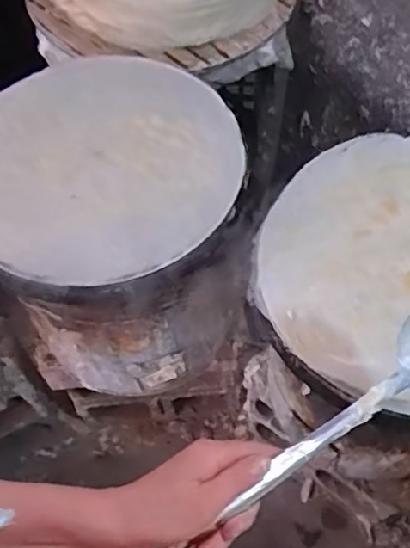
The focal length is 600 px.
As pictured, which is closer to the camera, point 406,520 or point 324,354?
point 324,354

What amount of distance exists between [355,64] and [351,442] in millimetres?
668

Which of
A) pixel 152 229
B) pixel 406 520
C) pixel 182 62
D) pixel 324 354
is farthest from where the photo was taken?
pixel 406 520

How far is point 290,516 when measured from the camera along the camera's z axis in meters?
1.468

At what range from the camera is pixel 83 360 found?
97.9 centimetres

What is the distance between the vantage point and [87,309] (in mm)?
789

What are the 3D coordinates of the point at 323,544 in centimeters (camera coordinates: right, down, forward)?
(29.6, 67.3, 142.4)

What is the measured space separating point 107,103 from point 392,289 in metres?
0.464

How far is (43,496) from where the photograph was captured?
16.78 inches

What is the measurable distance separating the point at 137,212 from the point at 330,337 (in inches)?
11.31

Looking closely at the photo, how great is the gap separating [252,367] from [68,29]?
698mm

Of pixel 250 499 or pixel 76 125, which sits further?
pixel 76 125

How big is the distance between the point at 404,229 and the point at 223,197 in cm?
23.6

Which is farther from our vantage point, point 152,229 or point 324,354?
point 152,229

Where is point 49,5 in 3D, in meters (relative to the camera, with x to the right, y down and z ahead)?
(-0.274, -0.471, 1.110)

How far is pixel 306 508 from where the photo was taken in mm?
1467

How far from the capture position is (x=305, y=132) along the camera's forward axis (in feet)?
4.312

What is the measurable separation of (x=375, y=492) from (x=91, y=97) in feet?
3.207

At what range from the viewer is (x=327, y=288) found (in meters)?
0.715

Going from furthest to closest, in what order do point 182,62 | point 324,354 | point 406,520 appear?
point 406,520, point 182,62, point 324,354

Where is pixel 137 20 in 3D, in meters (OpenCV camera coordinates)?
(-0.106, -0.402, 0.994)

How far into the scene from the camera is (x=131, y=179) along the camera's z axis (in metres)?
0.789

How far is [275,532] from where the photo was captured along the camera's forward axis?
1.461m
